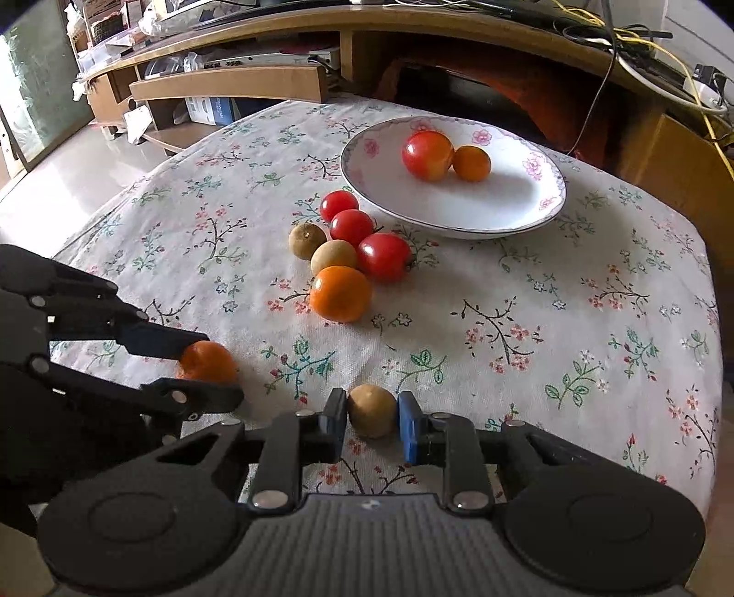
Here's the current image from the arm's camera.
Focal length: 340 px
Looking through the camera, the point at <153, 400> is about 11.1 cm away.
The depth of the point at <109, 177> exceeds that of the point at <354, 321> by 96.0 cm.
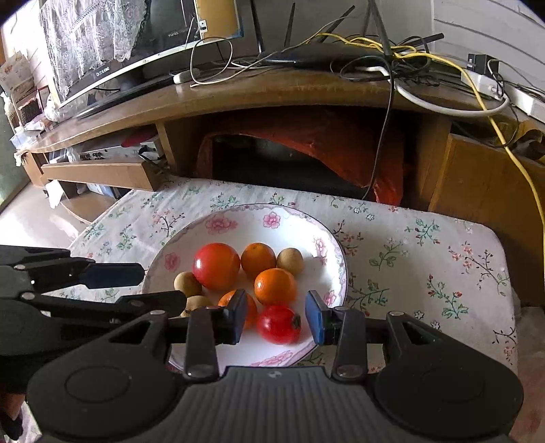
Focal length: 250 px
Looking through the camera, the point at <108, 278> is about 15.0 cm away.
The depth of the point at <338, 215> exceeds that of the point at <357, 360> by 22.4 cm.
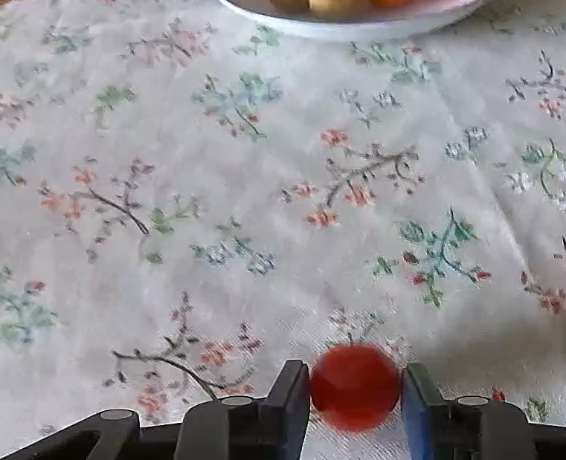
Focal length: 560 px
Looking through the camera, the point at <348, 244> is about 21.4 cm away.
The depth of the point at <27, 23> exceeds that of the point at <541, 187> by 16.0 cm.
